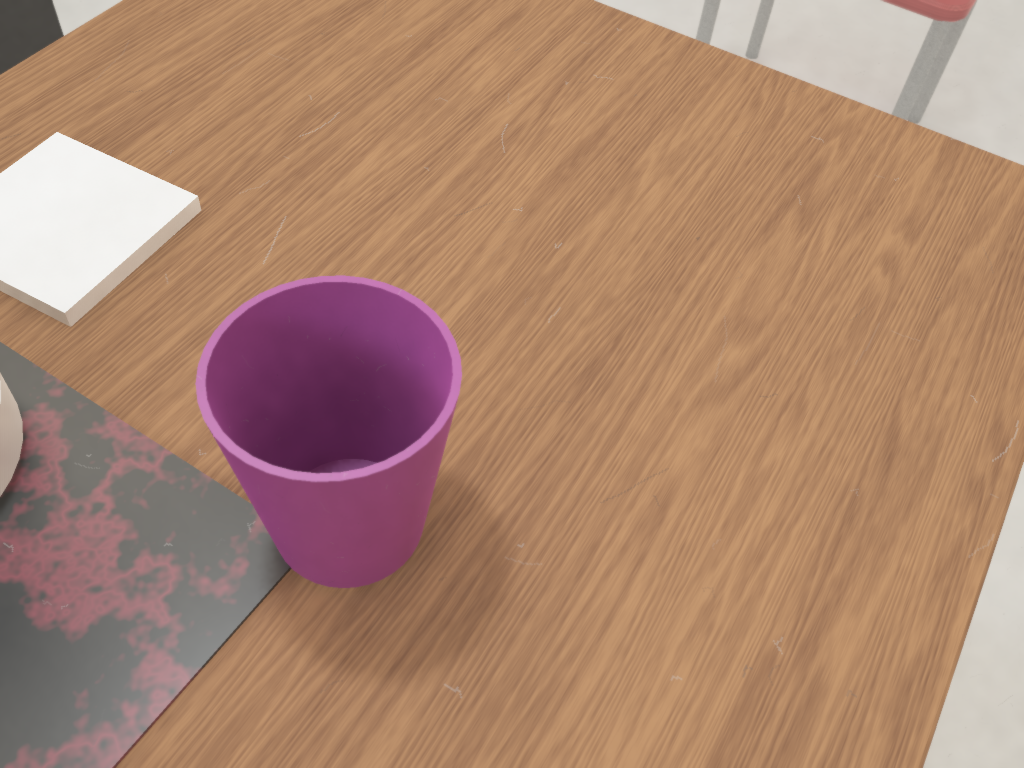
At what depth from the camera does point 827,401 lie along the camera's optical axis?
462 mm

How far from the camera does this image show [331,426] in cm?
40.2

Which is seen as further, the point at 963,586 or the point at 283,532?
the point at 963,586

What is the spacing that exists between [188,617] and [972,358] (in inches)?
14.74

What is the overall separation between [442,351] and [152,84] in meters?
0.332

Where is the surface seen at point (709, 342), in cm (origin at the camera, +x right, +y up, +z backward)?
(9.5, 2.0, -47.9)

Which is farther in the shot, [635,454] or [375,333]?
[635,454]

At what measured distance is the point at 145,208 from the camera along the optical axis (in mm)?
495

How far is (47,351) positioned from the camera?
449mm

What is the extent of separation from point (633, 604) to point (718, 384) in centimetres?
12.2

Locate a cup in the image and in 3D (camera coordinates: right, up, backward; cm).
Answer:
(334,413), at (-7.1, -1.2, -39.8)

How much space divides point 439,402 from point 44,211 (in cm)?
26.0

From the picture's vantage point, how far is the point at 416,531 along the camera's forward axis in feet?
1.239

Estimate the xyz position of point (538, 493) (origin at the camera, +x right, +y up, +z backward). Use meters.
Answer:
(0.011, -0.046, -0.421)

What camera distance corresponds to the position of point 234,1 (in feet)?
2.057

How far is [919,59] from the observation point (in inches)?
64.89

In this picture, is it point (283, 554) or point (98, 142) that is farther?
point (98, 142)

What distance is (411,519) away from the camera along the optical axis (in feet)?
1.176
